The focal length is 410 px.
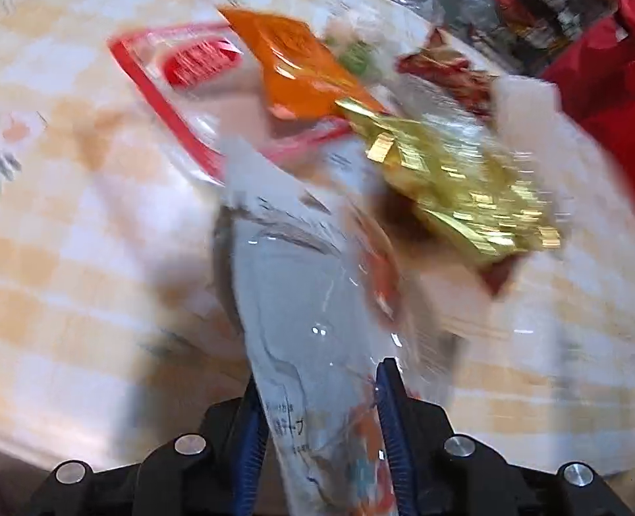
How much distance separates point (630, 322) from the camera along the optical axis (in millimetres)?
392

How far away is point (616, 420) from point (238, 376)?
0.371 meters

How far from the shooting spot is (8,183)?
0.557ft

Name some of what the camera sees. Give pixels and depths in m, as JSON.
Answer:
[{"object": "flowered blister pack", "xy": [326, 394], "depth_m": 0.112}]

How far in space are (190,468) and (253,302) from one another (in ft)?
0.164

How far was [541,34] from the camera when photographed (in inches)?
45.10

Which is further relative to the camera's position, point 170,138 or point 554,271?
point 554,271

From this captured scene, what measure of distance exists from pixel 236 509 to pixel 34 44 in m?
0.318

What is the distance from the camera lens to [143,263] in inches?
7.40

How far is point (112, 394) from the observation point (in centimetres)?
15.4

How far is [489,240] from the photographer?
164 mm

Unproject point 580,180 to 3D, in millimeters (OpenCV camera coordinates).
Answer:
(384, -114, 495)

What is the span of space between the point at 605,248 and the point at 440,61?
0.335 meters

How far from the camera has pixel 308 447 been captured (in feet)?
0.338

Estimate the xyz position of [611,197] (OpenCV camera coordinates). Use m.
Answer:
(0.497, -0.105, 0.549)

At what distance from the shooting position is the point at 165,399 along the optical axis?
0.164 metres

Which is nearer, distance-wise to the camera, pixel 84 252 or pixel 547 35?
pixel 84 252

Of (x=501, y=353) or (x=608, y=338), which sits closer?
(x=501, y=353)
